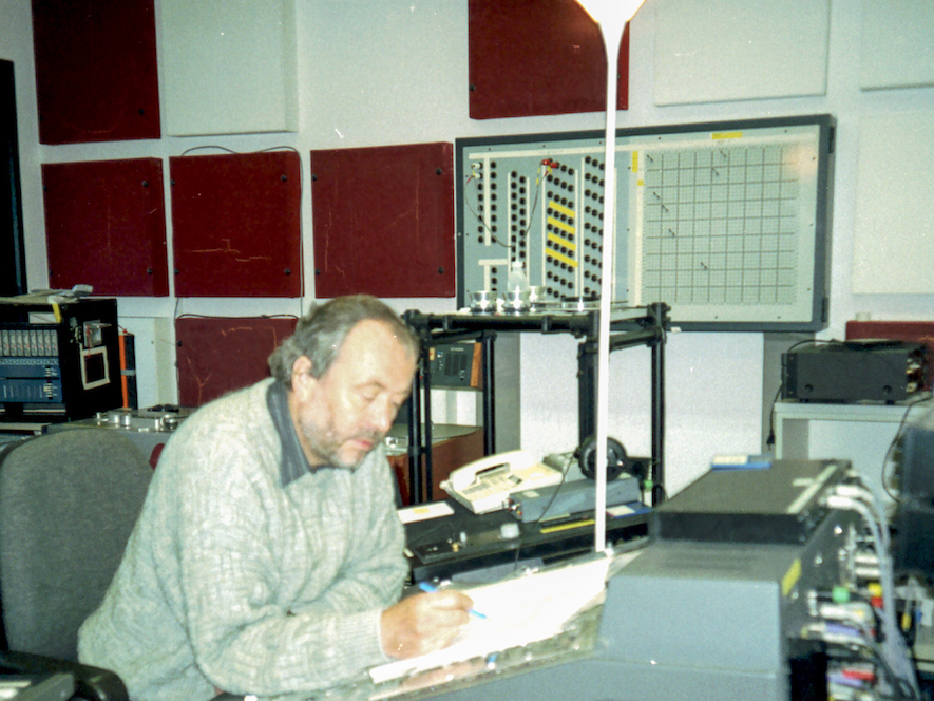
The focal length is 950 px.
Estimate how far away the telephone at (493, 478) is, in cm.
210.7
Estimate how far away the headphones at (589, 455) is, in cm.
207.8
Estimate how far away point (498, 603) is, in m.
1.26
